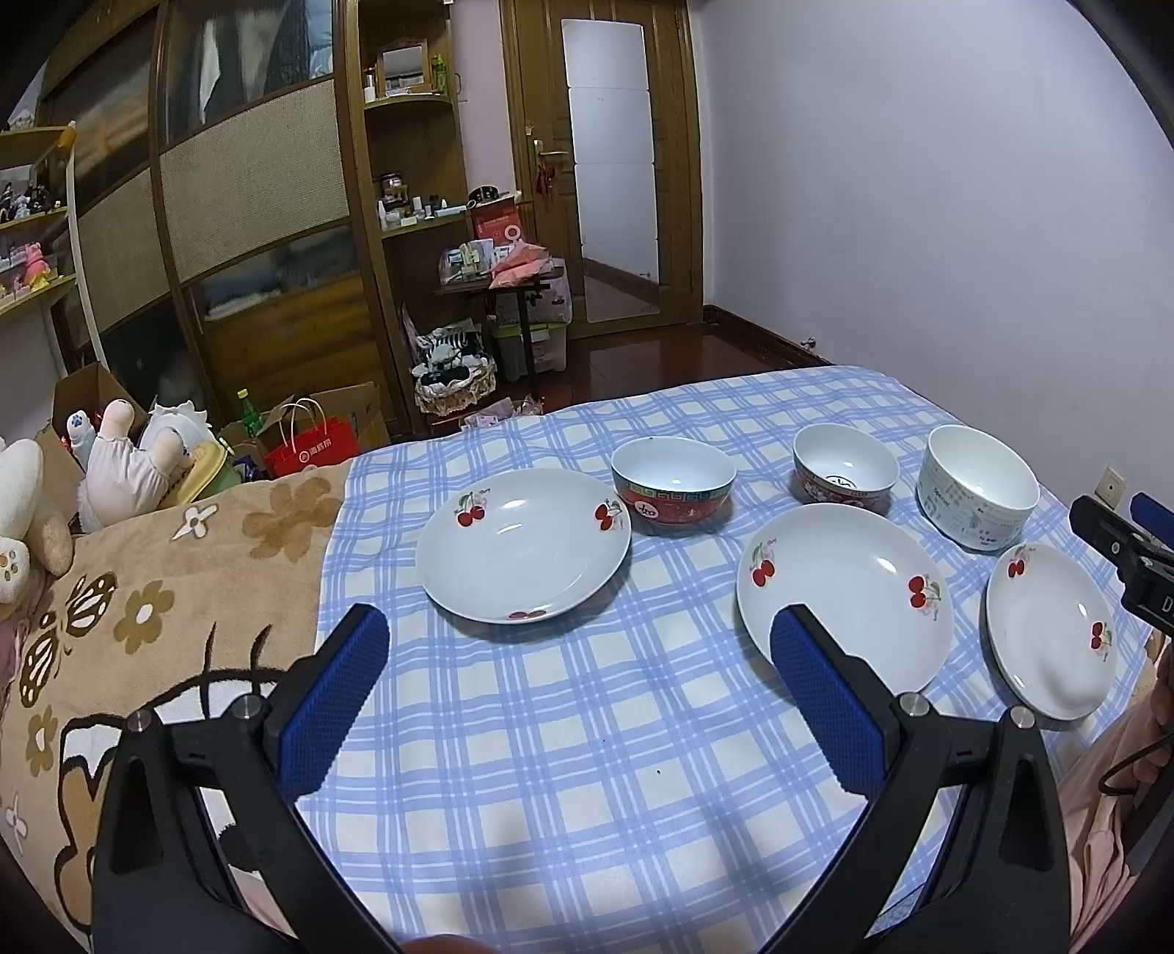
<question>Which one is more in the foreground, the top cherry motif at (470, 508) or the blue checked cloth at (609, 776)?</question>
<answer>the blue checked cloth</answer>
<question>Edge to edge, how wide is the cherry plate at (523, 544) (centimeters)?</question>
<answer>about 18.7cm</answer>
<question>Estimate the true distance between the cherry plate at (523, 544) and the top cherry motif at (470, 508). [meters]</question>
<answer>about 0.072m</answer>
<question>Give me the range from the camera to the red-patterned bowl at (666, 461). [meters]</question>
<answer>about 0.436m</answer>
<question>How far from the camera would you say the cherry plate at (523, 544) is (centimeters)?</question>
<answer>about 40.2cm</answer>
